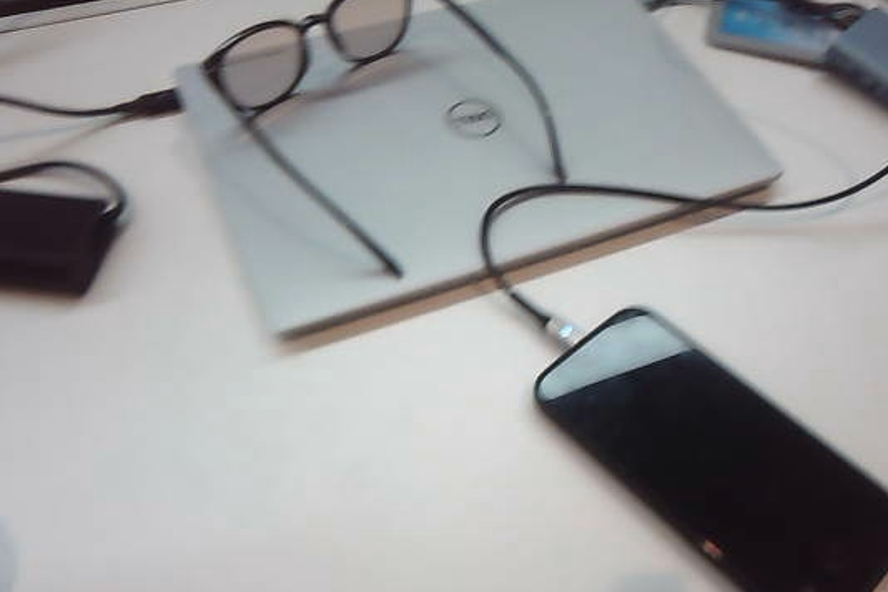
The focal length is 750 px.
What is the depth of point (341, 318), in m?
0.368
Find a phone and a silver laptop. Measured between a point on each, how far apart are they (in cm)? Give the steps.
Phone: at (770, 506), depth ≈ 32.3 cm
Silver laptop: at (394, 140), depth ≈ 42.4 cm
Gap in the image plane ≈ 25.8 cm
Depth gap = 42.4 - 32.3 = 10.1 cm
Total distance = √(gap in the image plane² + depth gap²) = √(25.8² + 10.1²) = 27.7 cm
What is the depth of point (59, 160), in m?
0.414
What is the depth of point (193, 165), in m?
0.425
